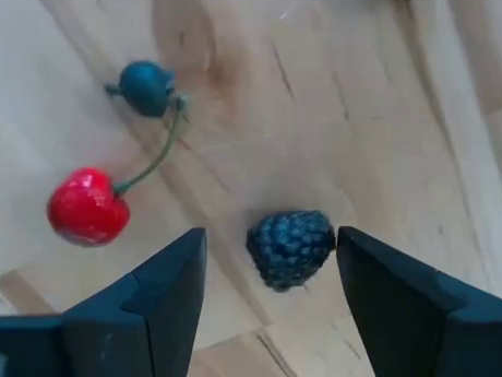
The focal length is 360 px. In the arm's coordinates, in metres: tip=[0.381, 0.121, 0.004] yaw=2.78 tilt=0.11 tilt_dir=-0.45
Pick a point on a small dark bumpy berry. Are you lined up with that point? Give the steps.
Small dark bumpy berry: pixel (290, 245)
Spot straight below the gripper: (279, 242)
Offset right in the image ~ 0.003 m
Offset up in the image ~ 0.002 m
Image right, in the arm's axes = (cos(yaw), sin(yaw)) = (cos(2.78), sin(2.78)) = (-0.935, 0.354)
Image up, in the arm's axes = (-sin(yaw), cos(yaw)) = (-0.354, -0.935)
Move = offset right * image right + offset up * image up = 0.003 * (-0.935, 0.354) + 0.002 * (-0.354, -0.935) = (-0.004, -0.001) m
Goal = tip + move = (0.381, 0.121) + (-0.004, -0.001) = (0.377, 0.120) m
Length of the move = sqrt((-0.004)**2 + (-0.001)**2) = 0.004 m
Lined up (within 0.02 m)? 0.004 < 0.02, so yes
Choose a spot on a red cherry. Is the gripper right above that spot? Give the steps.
Red cherry: pixel (88, 214)
Spot straight below the gripper: (279, 242)
Offset right in the image ~ -0.054 m
Offset up in the image ~ 0.012 m
Image right, in the arm's axes = (cos(yaw), sin(yaw)) = (cos(2.78), sin(2.78)) = (-0.935, 0.354)
Image up, in the arm's axes = (-sin(yaw), cos(yaw)) = (-0.354, -0.935)
Move = offset right * image right + offset up * image up = -0.054 * (-0.935, 0.354) + 0.012 * (-0.354, -0.935) = (0.046, -0.030) m
Goal = tip + move = (0.381, 0.121) + (0.046, -0.030) = (0.427, 0.091) m
Length of the move = sqrt(0.046**2 + (-0.030)**2) = 0.055 m
Lined up (within 0.02 m)? 0.055 >= 0.02, so no
